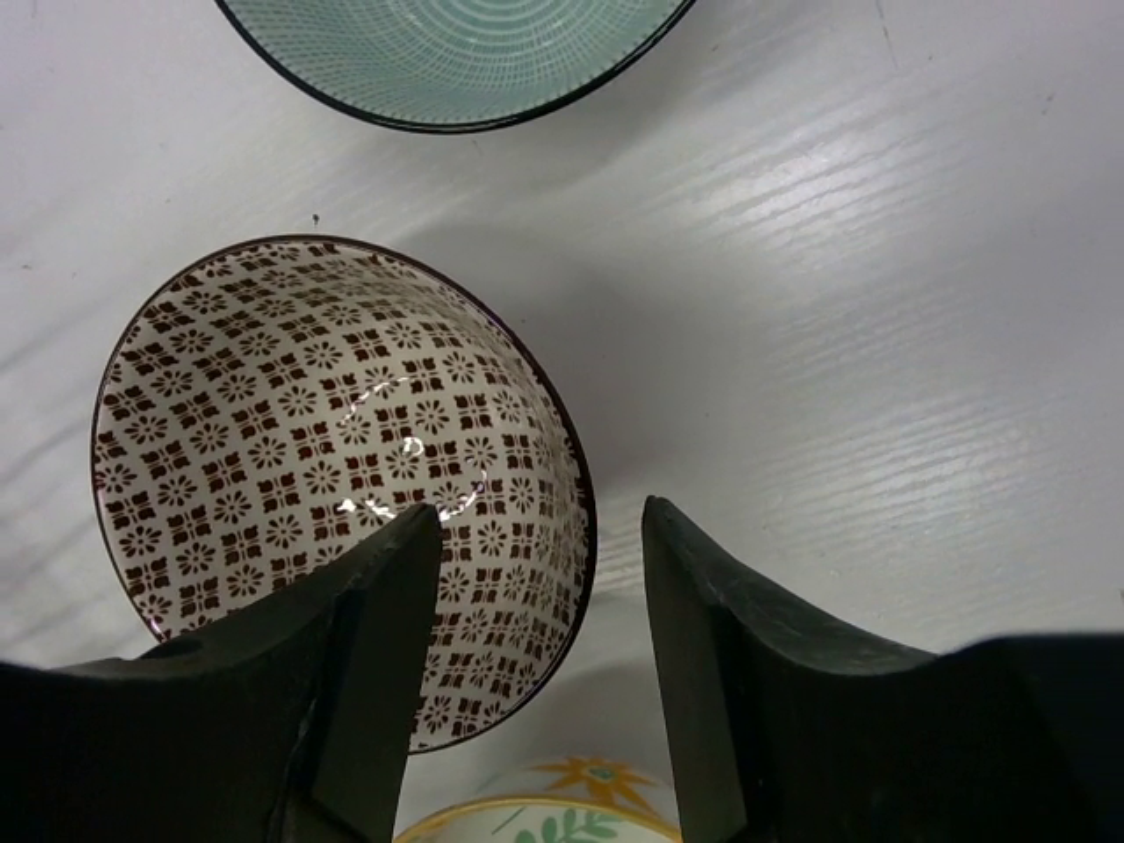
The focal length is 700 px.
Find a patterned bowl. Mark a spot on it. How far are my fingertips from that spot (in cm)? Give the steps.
Where the fingertips would meet: at (541, 516), depth ≈ 14.9 cm
Patterned bowl: at (309, 387), depth ≈ 18.9 cm
Ahead = object depth - fingertip depth = 18.9 - 14.9 = 4.0 cm
Right of the fingertips ≈ -6.5 cm
Down from the fingertips ≈ -3.0 cm
Total distance = sqrt(ahead^2 + right^2 + down^2) = sqrt(4.0^2 + (-6.5)^2 + (-3.0)^2) = 8.2 cm
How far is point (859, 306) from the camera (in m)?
0.17
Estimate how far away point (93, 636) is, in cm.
24.0
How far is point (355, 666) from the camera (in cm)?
8.8
